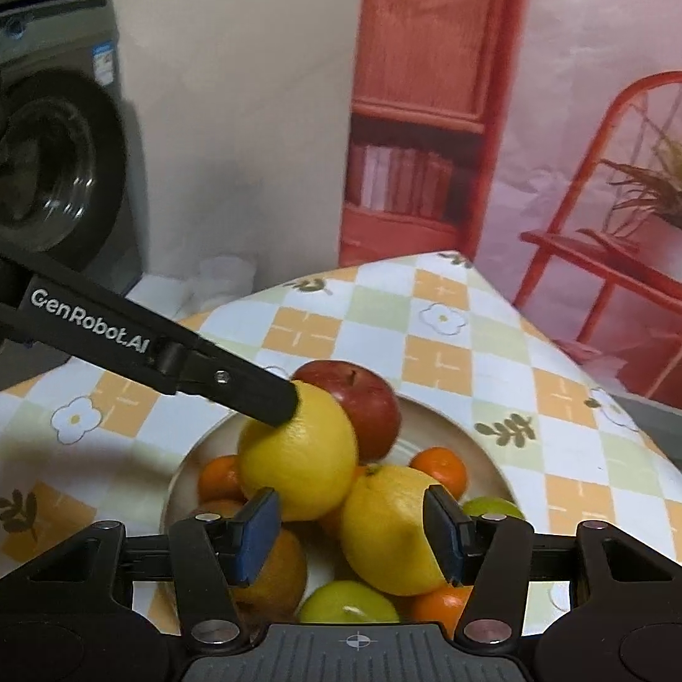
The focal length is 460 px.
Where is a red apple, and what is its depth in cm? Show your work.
Location: (362, 398)
Opposite edges: (324, 360), (392, 447)
Size in pixels = √((392 − 324)² + (447 − 360)²) = 110 px
Actual size ≈ 6.2 cm
Distance = focal length × actual size ÷ size in pixels = 460 × 6.2 ÷ 110 = 25.9 cm
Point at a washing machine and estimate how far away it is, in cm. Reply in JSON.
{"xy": [58, 159], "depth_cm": 81.9}
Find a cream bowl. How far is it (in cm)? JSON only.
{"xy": [439, 429], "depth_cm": 28.6}
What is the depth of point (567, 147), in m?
0.521
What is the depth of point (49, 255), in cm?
80.6
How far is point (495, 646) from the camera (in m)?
0.053
